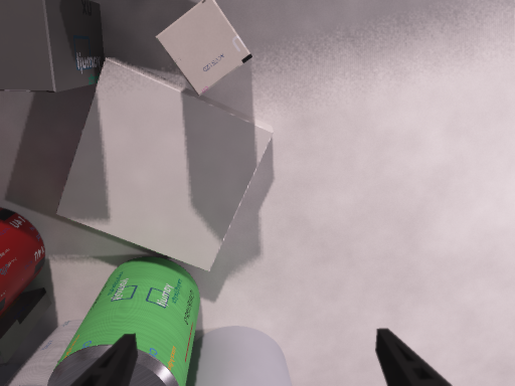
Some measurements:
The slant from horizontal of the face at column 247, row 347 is 86°.
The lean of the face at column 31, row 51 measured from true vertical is 90°.
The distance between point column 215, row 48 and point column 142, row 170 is 4.4 in.
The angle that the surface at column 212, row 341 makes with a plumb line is 5°.
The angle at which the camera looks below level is 71°.
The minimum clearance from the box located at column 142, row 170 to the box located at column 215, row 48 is 0.4 in.
